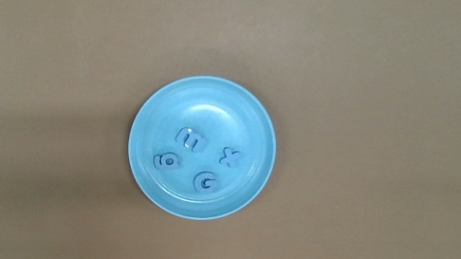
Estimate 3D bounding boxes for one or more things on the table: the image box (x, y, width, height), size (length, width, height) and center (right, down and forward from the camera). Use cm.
blue plate: [129, 76, 147, 143]; [19.4, 19.1, 2.1]; [-3.9, 2.7, 50.5] cm

